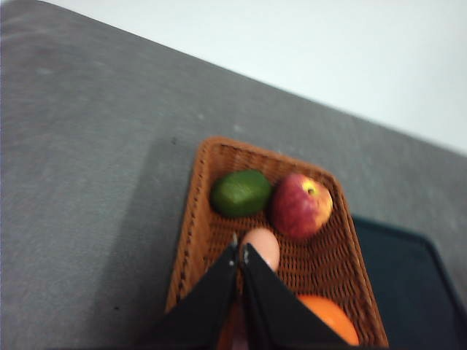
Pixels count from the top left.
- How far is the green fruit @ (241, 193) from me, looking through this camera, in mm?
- 373 millimetres
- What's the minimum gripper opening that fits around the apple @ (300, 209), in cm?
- 6.7 centimetres
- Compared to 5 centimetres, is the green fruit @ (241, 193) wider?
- yep
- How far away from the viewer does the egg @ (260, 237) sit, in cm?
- 35.2 centimetres
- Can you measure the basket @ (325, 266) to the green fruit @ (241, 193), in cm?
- 12.9 centimetres
